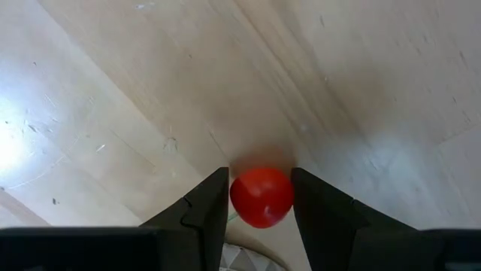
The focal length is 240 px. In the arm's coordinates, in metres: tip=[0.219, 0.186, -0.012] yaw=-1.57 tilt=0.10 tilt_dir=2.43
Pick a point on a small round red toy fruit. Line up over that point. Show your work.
Small round red toy fruit: at (261, 188)
Spot straight below the gripper: (264, 180)
Offset right in the picture ≈ -0.002 m
Offset up in the picture ≈ 0.006 m, after correcting for the viewing angle (in raw pixels, the point is below the landing spot)
Picture right, in the arm's axes = (cos(yaw), sin(yaw)) = (cos(-1.57), sin(-1.57)) = (0.001, -1.000)
Picture up, in the arm's axes = (-sin(yaw), cos(yaw)) = (1.000, 0.001)
Move = offset right × picture right + offset up × picture up = -0.002 × (0.001, -1.000) + 0.006 × (1.000, 0.001) = (0.006, 0.002) m
Target = tip + move = (0.219, 0.186) + (0.006, 0.002) = (0.225, 0.188) m
Length of the move = √(0.006² + 0.002²) = 0.006 m
Lined up already (within 0.02 m)? 0.006 < 0.02, so yes
